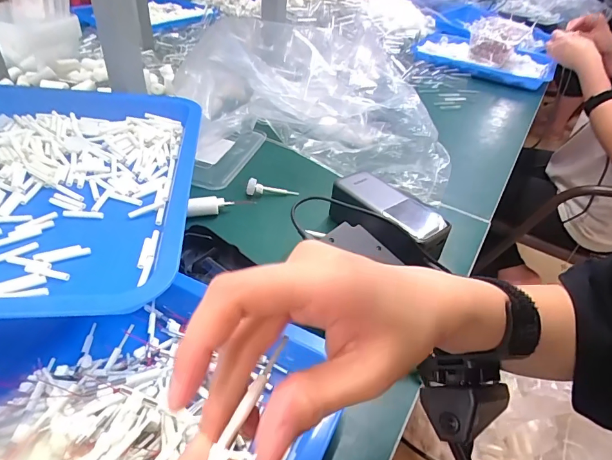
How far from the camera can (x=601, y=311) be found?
0.260 m

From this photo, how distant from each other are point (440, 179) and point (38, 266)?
17.57 inches

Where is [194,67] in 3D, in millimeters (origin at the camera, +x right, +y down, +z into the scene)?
(-151, -221, 548)

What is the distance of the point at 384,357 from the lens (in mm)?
157

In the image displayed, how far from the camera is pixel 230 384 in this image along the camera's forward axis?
0.148m

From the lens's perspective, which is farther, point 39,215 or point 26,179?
point 26,179

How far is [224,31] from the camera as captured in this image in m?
0.633

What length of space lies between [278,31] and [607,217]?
81.8 centimetres

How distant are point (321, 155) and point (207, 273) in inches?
9.08

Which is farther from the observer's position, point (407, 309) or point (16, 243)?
point (16, 243)

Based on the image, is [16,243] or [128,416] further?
[16,243]

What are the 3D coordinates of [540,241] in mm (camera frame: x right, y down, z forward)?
(586, 29, 1003)

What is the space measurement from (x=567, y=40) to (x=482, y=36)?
0.540 ft

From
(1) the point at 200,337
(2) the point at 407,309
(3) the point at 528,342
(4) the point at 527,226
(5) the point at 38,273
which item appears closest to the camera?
(1) the point at 200,337

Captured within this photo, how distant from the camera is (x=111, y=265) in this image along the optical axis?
0.297m

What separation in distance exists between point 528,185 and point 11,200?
106.7cm

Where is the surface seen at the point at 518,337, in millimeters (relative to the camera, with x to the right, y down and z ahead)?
(121, 61, 229)

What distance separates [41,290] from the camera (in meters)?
0.266

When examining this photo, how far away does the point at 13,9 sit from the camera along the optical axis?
74.0cm

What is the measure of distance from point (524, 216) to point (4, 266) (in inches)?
40.51

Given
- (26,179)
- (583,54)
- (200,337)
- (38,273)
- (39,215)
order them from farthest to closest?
1. (583,54)
2. (26,179)
3. (39,215)
4. (38,273)
5. (200,337)

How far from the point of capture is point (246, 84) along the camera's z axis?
0.544 m

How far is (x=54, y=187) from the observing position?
0.356 m
